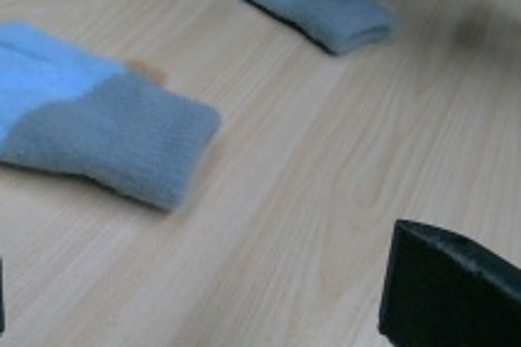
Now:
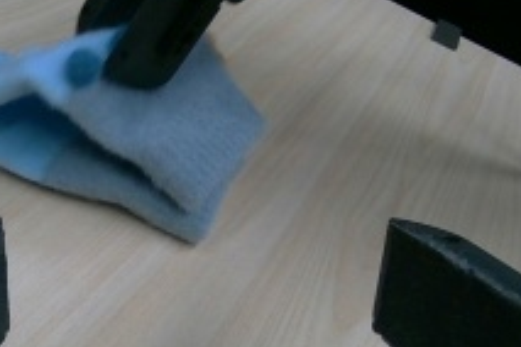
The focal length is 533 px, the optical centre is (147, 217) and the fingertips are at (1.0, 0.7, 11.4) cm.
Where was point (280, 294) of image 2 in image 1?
[262, 264]
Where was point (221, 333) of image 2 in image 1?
[198, 310]
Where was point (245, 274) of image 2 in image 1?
[225, 245]
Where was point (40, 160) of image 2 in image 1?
out of view
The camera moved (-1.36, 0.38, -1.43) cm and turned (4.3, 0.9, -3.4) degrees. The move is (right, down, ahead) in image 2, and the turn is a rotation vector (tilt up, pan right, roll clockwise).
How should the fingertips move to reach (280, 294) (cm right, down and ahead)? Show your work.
Same point in image 1: (262, 264)
Lens distortion: small
With the camera's turn undone = (262, 264) rotated by (-4.3, -0.9, 3.4) degrees = (250, 311)
Parallax in x = 250 − 280 = -30 px
Pixels from centre = 250 − 147 = 103 px
Depth = (focal length × move right − pixels from centre × move ahead) ÷ parallax = (533 × (-1.36) − 103 × (-1.43)) ÷ (-30) = (-724.88 − (-147.29)) ÷ (-30) = -577.59 ÷ (-30) = 19.3 cm
Right of the camera = (x − centre x) × depth ÷ focal length = (280 − 147) × 19.3 ÷ 533 = 4.8 cm
Down from the camera = (y − centre y) × depth ÷ focal length = (294 − 217) × 19.3 ÷ 533 = 2.8 cm
Offset = (right, down, depth) − fingertips = (4.8, 2.8, 19.3) − (1.0, 0.7, 11.4) = (3.8, 2.1, 7.9) cm
Is that point where the fingertips would close? no
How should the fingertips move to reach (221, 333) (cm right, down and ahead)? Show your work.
Same point in image 1: (198, 310)
Lens distortion: small
With the camera's turn undone = (198, 310) rotated by (-4.3, -0.9, 3.4) degrees = (183, 354)
Parallax in x = 183 − 221 = -38 px
Pixels from centre = 183 − 147 = 36 px
Depth = (focal length × move right − pixels from centre × move ahead) ÷ parallax = (533 × (-1.36) − 36 × (-1.43)) ÷ (-38) = (-724.88 − (-51.48)) ÷ (-38) = -673.4 ÷ (-38) = 17.7 cm
Right of the camera = (x − centre x) × depth ÷ focal length = (221 − 147) × 17.7 ÷ 533 = 2.5 cm
Down from the camera = (y − centre y) × depth ÷ focal length = (333 − 217) × 17.7 ÷ 533 = 3.9 cm
Offset = (right, down, depth) − fingertips = (2.5, 3.9, 17.7) − (1.0, 0.7, 11.4) = (1.5, 3.2, 6.3) cm
Is that point where the fingertips would close? no
